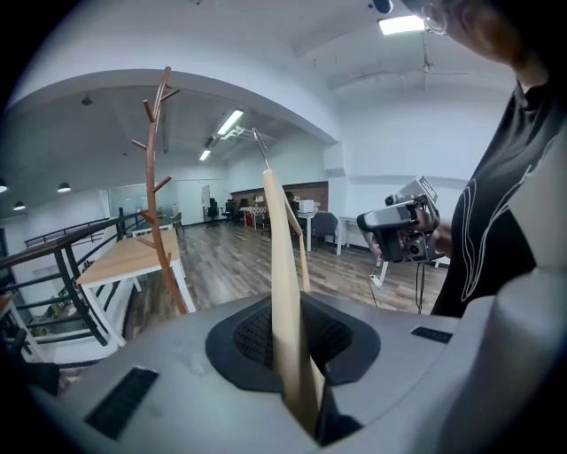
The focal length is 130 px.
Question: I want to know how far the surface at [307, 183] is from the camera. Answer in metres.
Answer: 3.15 m.

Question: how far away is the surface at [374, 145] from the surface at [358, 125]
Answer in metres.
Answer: 0.51 m.

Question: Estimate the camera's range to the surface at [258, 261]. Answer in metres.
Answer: 2.30 m.

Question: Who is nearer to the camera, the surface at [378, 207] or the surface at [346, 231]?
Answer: The surface at [378, 207].

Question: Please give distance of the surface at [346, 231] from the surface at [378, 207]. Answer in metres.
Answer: 0.81 m.

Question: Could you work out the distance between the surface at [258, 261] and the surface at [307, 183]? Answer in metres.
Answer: 2.14 m.

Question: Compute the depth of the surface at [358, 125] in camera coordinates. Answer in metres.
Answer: 1.96 m.

